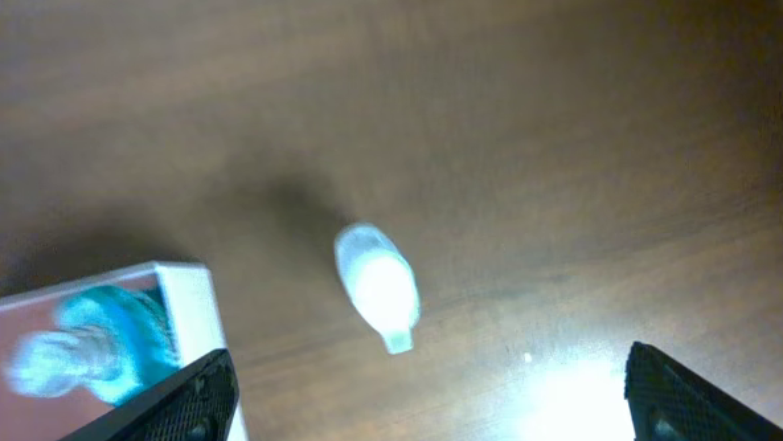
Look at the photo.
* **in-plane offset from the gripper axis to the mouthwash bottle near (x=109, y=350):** Left 167 mm / down 91 mm
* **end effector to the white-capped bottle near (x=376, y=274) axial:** 140 mm
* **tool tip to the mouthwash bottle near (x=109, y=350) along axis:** 107 mm
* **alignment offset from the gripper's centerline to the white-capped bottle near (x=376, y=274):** Left 23 mm / down 63 mm
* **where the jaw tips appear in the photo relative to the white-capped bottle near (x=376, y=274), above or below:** Below
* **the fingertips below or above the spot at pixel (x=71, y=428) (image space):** Above
